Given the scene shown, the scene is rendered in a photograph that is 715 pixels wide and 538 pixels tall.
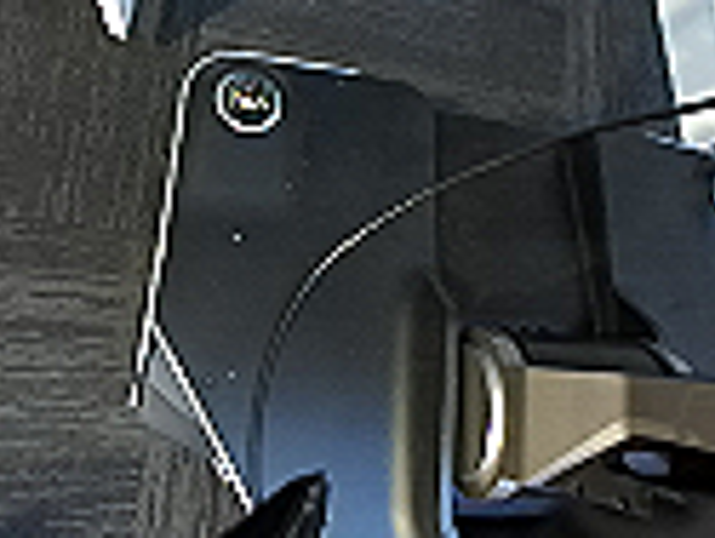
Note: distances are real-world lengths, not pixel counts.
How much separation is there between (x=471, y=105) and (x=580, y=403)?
2.063 ft

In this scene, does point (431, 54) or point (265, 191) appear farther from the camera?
point (431, 54)

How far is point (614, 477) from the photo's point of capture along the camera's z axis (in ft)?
0.898

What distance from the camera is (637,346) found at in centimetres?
39.6

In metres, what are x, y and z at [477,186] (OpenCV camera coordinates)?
(0.125, -0.086, 0.529)

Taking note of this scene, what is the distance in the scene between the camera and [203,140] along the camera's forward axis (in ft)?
1.398

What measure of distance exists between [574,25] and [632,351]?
0.725 meters

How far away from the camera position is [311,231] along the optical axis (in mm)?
430

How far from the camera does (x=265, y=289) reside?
407 mm

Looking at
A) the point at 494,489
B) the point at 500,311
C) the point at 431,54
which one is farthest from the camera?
the point at 431,54

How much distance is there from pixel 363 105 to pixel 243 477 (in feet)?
1.082

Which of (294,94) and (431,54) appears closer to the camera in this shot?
(294,94)

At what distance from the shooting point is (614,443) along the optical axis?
0.905 ft

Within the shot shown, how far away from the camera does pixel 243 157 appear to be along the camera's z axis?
43.1cm

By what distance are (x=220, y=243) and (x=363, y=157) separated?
0.148 m

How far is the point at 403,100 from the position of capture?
49.0cm

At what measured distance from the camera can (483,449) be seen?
1.129ft

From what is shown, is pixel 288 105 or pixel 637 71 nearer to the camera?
pixel 288 105

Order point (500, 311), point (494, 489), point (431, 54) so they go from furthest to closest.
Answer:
point (431, 54) → point (500, 311) → point (494, 489)

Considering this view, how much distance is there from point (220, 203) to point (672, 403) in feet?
1.108

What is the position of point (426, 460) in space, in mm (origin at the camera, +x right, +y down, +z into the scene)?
(52, 145, 381)

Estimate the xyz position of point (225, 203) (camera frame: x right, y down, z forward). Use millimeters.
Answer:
(-104, -52, 417)

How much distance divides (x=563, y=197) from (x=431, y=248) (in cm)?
19.9
